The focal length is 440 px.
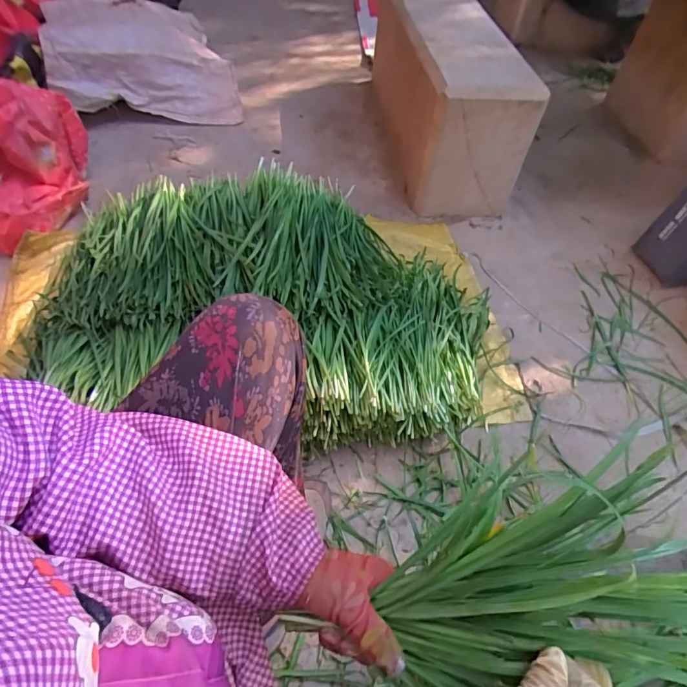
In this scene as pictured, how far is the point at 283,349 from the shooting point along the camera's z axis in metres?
0.442

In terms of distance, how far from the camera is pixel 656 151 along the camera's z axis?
1.204 m

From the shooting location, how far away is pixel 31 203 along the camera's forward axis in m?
0.905

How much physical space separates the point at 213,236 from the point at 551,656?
0.740 m

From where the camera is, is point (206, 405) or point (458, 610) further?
point (206, 405)

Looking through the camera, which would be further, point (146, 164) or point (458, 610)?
point (146, 164)

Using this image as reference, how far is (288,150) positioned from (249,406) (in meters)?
0.988

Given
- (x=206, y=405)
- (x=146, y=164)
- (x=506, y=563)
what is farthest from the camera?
(x=146, y=164)

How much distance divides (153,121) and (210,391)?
1124 millimetres

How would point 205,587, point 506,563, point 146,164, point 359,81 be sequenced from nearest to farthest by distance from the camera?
point 506,563 → point 205,587 → point 146,164 → point 359,81

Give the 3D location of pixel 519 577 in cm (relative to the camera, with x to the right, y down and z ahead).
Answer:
(12.4, 16.5, 30.8)

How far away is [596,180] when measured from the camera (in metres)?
1.245

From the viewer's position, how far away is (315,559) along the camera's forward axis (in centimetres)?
35.7

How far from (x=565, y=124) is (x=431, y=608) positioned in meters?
1.484

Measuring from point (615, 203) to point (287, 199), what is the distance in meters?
0.899

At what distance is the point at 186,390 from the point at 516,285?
829 millimetres

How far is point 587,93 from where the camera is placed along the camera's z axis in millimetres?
1454

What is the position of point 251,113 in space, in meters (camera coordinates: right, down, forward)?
(-0.277, -0.692, 1.316)

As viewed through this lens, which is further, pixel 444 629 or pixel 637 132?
pixel 637 132

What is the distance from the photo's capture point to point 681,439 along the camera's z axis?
79.9cm

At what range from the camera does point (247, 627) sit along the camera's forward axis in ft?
1.302

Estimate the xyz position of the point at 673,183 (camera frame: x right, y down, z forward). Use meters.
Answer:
(0.858, -0.416, 1.136)

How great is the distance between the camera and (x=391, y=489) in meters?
0.724
